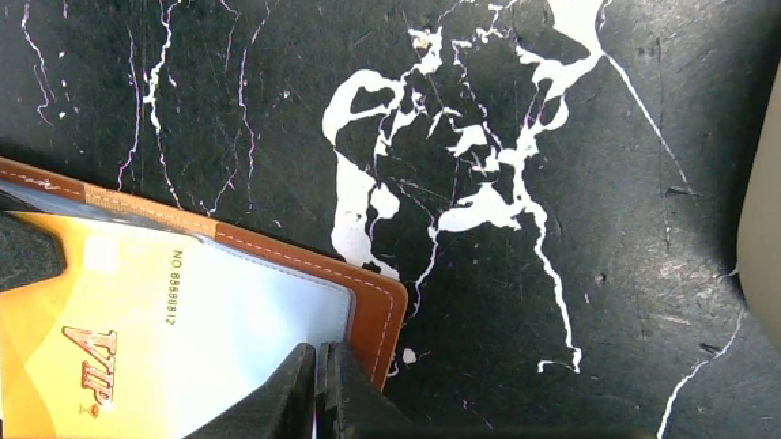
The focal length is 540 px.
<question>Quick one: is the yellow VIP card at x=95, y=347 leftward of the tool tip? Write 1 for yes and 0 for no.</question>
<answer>1</answer>
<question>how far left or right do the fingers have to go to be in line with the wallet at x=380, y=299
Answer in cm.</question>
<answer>Right by 1.7 centimetres.</answer>
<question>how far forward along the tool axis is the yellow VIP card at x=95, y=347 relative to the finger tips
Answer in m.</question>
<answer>~0.012 metres.</answer>
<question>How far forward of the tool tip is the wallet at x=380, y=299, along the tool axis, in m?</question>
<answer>~0.006 metres.</answer>
